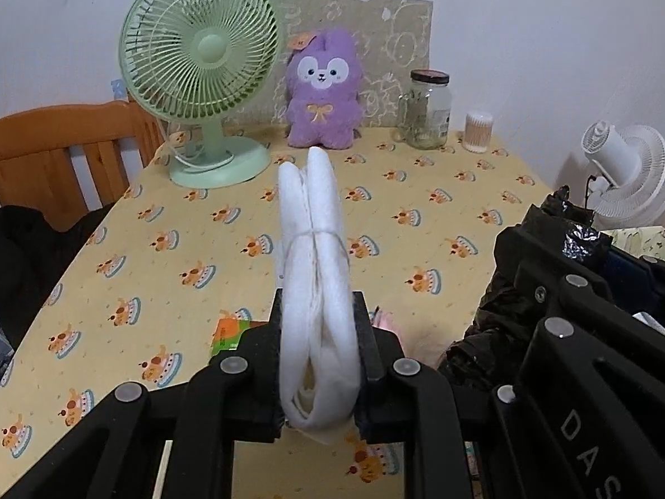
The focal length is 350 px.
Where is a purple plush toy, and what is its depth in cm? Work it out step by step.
Location: (325, 115)
Edges: (287, 88), (358, 88)
Size in pixels = 358 - 287 = 71 px
Real size ≈ 12.9 cm
Distance from the camera = focal length · real size / size in pixels = 350 · 12.9 / 71 = 63.6 cm
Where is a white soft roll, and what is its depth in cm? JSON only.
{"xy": [319, 341], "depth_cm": 7.8}
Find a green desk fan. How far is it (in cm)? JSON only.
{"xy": [200, 42], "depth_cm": 35.6}
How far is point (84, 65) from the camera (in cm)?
60.3
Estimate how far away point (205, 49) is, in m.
0.360
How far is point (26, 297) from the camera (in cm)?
53.4
